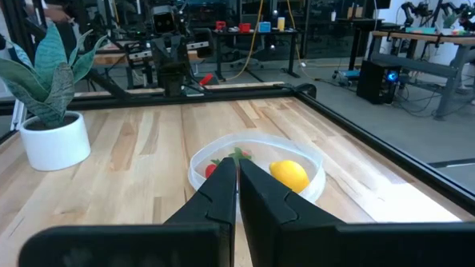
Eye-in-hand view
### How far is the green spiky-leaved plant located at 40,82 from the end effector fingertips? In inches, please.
Approximately 16.8 inches

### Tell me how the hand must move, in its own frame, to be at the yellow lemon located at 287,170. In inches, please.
Right: 3.3 inches, down: 5.0 inches, forward: 8.5 inches

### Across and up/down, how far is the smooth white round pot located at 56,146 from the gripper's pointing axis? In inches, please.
Left: 10.9 inches, down: 5.0 inches

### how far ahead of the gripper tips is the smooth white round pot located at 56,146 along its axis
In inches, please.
Approximately 11.4 inches

